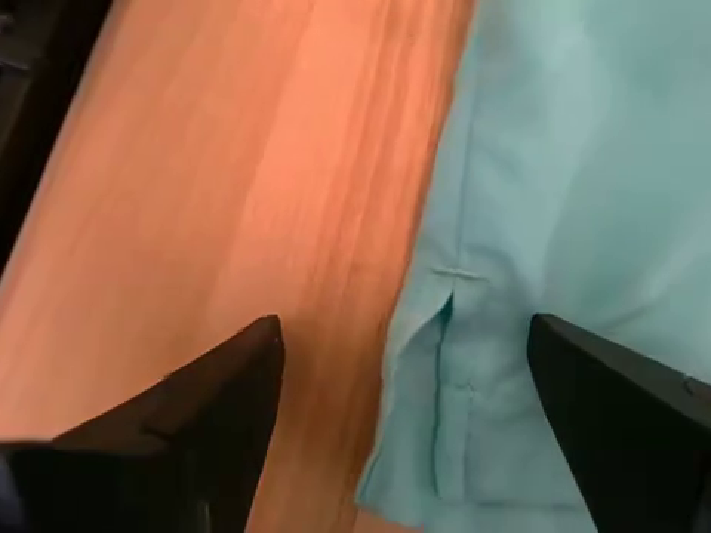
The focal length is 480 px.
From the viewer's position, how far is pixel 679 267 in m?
0.105

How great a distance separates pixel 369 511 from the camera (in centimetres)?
10.0

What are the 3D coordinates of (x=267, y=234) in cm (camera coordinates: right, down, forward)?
(-1.9, -0.7, 10.6)

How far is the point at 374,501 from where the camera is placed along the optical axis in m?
0.100

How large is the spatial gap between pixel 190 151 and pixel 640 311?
0.346 ft

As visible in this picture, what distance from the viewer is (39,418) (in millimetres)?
101

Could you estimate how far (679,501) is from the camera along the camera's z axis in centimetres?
6.3

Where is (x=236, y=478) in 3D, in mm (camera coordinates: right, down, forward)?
(-19, 34, 78)

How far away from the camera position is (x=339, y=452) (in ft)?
0.336

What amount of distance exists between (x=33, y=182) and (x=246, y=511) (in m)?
0.085

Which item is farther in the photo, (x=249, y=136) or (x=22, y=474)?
(x=249, y=136)

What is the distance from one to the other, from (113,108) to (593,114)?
0.108 meters

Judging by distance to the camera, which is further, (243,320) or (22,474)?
(243,320)

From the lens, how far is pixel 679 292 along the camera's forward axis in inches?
4.12

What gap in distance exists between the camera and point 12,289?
103 millimetres

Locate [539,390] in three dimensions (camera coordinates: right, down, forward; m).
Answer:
(0.039, 0.026, 0.100)

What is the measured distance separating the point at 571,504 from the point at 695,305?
0.051 metres

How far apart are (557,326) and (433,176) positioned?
0.041 meters

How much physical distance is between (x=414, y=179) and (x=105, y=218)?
68 millimetres

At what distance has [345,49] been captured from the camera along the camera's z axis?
0.361 ft

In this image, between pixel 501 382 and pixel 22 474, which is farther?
pixel 501 382
